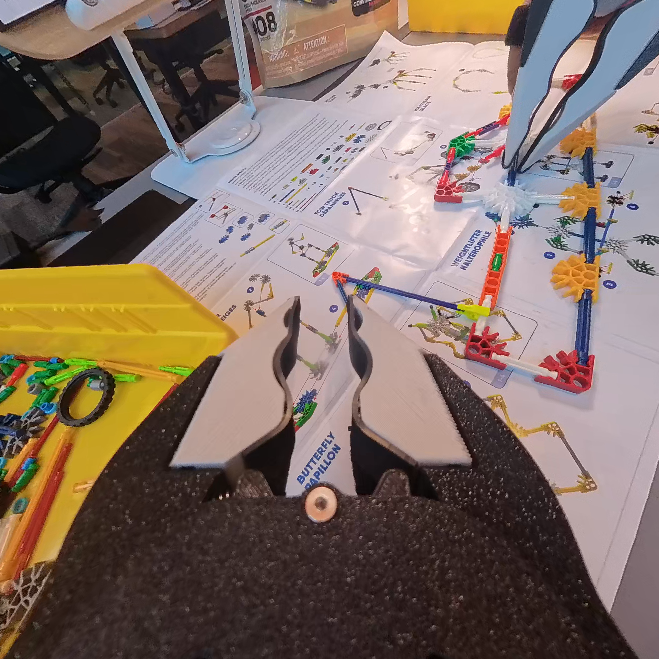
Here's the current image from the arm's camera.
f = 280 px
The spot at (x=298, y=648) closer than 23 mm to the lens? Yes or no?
No.
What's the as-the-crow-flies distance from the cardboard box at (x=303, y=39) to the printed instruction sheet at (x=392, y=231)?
The distance is about 391 mm.
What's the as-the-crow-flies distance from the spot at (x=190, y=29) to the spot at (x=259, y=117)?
Approximately 1625 mm.
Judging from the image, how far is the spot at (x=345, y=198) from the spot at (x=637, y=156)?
Just about 239 mm.
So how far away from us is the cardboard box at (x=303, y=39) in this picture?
Roughly 408 mm.
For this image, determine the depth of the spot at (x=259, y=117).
412 mm.
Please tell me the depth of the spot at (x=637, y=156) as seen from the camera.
The spot at (x=637, y=156) sits about 224 mm away.
